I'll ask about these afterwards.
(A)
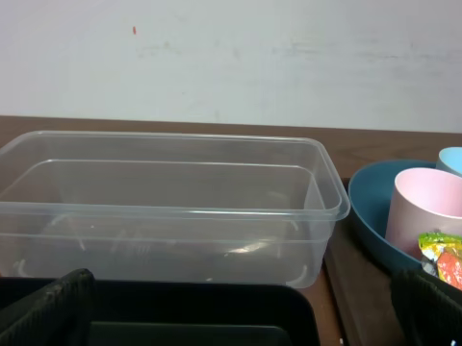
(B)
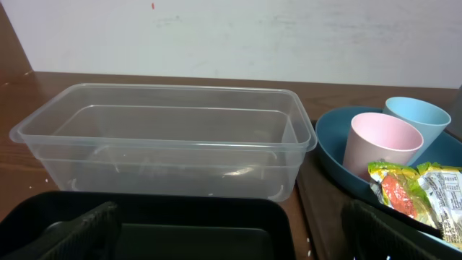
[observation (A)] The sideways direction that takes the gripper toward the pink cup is right.
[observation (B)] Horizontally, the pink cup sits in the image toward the right.
